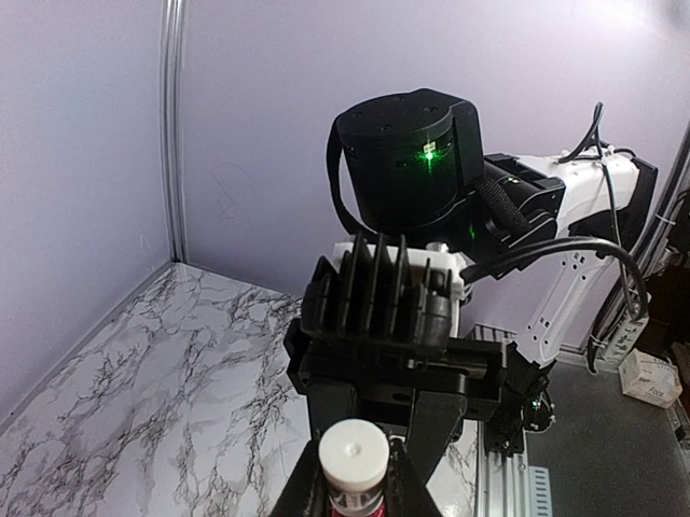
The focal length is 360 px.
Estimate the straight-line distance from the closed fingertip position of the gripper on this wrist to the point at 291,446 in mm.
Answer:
440

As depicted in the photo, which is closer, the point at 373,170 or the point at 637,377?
the point at 373,170

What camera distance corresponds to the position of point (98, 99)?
484mm

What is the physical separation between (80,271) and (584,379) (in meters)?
1.035

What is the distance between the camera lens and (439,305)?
7.9cm

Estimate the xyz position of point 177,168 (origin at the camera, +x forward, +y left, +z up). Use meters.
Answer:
(0.735, 0.392, 0.218)

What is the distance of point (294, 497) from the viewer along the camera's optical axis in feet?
0.205

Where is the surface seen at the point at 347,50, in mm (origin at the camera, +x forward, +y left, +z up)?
(552, 7, 370)

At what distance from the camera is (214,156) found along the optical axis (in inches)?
28.00

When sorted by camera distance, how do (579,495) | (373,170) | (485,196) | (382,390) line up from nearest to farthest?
(382,390) → (373,170) → (485,196) → (579,495)

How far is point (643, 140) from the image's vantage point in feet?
1.577

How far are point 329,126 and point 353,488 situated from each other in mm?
638

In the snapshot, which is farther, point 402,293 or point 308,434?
point 308,434

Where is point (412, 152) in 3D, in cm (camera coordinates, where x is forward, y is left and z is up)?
(15.8, -2.7, 5.1)

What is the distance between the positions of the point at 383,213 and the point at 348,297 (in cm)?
10.9

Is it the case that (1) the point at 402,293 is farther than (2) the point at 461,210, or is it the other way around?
(2) the point at 461,210

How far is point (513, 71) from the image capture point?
0.501m

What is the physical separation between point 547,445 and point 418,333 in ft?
2.006

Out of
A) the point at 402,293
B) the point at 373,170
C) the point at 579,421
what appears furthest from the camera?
the point at 579,421

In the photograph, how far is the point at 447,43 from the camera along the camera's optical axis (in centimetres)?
50.7

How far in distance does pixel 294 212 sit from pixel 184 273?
0.965ft

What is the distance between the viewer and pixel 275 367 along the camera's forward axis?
593 mm

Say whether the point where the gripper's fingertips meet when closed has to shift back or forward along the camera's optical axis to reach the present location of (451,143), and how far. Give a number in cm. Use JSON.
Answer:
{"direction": "forward", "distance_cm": 7.5}

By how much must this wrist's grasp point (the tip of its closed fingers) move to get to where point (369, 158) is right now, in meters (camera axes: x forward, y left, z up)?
(0.073, -0.007, 0.103)

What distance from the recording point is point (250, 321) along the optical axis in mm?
677

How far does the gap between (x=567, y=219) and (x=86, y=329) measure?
0.774m

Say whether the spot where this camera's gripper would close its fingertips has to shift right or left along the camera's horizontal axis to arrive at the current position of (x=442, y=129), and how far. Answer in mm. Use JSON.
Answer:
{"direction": "right", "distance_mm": 41}
